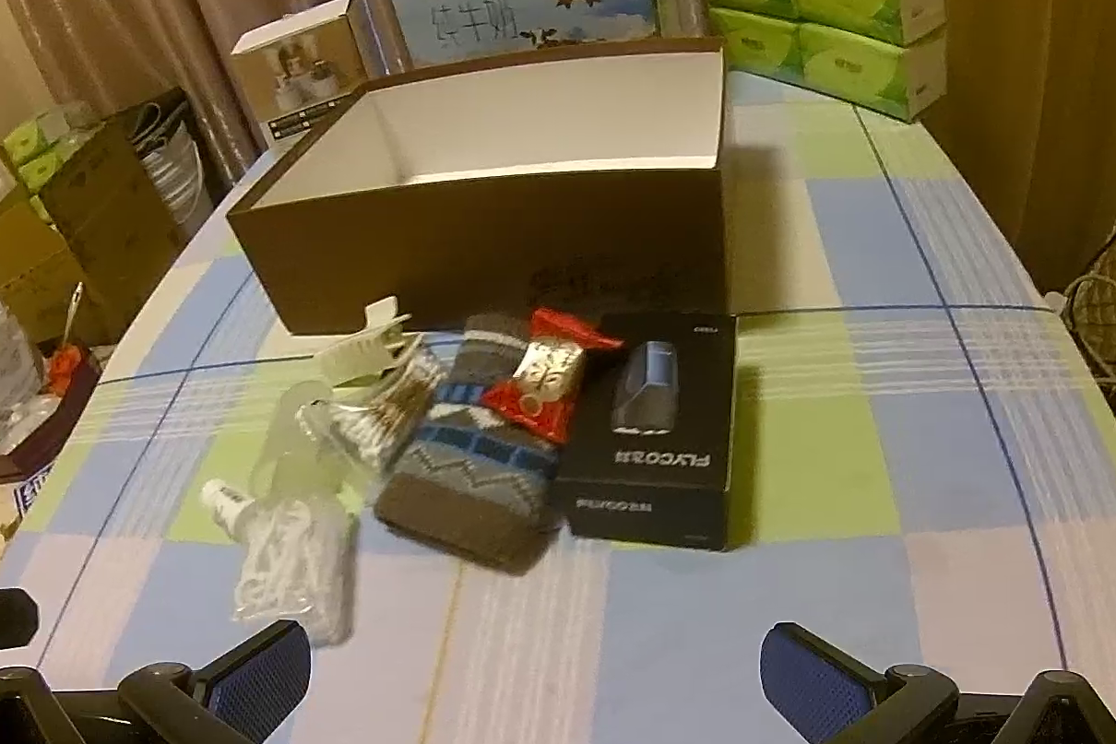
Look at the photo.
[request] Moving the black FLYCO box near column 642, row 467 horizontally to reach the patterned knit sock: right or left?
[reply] Left
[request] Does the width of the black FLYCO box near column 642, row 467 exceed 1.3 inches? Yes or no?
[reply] Yes
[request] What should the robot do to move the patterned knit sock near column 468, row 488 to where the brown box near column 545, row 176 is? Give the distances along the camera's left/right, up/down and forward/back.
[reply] Right by 1.5 inches, up by 6.8 inches, forward by 0.7 inches
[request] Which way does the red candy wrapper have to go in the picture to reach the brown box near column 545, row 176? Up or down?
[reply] Up
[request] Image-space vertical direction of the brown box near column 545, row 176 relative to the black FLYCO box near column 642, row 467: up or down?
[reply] Up
